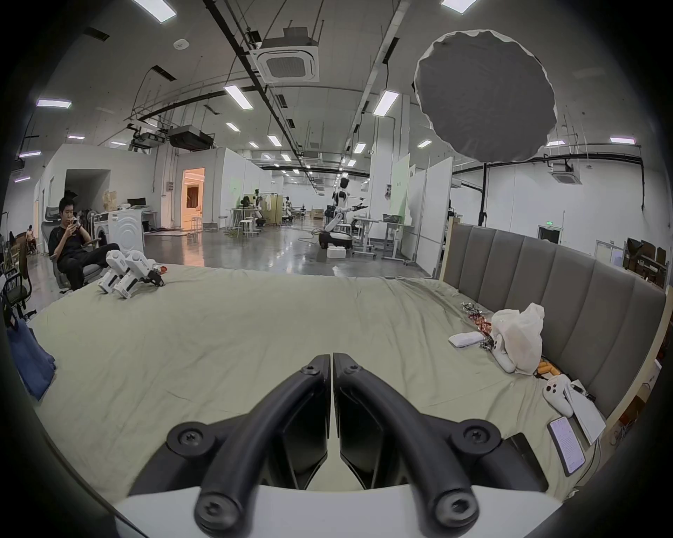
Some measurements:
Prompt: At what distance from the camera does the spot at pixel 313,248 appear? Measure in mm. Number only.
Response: 4158

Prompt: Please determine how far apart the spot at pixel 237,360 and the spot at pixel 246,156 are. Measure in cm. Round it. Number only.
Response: 808

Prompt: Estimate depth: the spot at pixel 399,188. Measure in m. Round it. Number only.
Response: 3.74

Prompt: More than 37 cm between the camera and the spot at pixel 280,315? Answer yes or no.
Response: Yes

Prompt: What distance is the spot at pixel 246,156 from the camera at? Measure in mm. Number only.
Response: 6280

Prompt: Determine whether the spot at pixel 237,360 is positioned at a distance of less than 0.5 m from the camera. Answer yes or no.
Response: Yes

